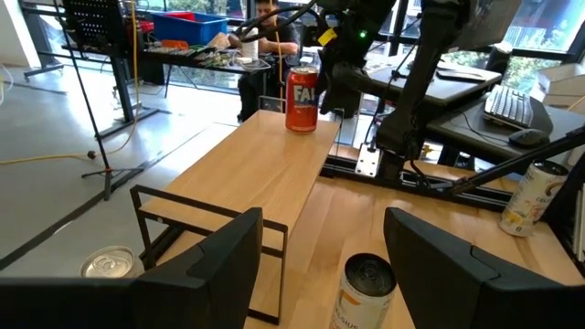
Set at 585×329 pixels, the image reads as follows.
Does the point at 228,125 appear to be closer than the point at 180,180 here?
No

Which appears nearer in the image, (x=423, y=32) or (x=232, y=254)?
(x=232, y=254)

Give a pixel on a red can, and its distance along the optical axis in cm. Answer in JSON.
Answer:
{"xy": [302, 99], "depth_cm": 57.3}

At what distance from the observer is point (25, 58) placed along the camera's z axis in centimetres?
373.4

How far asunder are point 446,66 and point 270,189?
1.17 metres

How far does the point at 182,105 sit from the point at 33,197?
1789 millimetres

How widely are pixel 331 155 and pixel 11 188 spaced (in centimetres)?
225.3

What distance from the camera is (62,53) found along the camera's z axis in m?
3.85

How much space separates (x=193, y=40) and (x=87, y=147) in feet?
4.11

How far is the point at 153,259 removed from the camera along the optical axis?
0.44 metres

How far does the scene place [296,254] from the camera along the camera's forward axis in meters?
0.52

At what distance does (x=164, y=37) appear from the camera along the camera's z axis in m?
2.34

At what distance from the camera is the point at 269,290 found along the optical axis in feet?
1.50

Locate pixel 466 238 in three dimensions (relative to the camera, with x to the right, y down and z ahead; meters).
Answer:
(0.343, 0.141, 0.587)

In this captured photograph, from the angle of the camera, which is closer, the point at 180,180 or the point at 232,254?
the point at 232,254

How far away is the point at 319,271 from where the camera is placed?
49.2cm

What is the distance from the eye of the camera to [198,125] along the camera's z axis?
293.8cm

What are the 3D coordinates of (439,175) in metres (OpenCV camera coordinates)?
(0.378, 0.022, 0.773)
